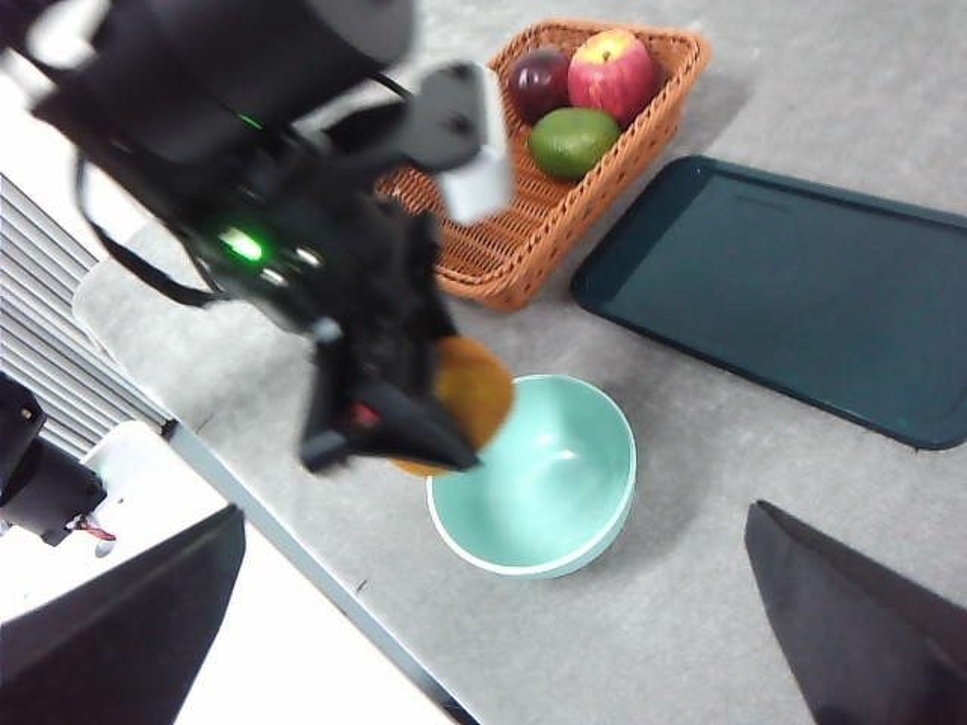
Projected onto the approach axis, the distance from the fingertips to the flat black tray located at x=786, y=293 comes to 32.4cm.
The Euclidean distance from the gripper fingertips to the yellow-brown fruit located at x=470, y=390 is 17.9cm.
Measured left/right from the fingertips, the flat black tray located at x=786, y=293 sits 18.8cm right.
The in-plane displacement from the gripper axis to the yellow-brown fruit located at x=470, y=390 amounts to 1.2cm left and 4.9cm down.
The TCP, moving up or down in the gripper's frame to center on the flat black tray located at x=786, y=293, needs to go 4.8cm down.
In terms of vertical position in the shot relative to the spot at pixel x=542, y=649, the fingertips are further up.
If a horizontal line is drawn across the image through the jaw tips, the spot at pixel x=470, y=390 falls above it.
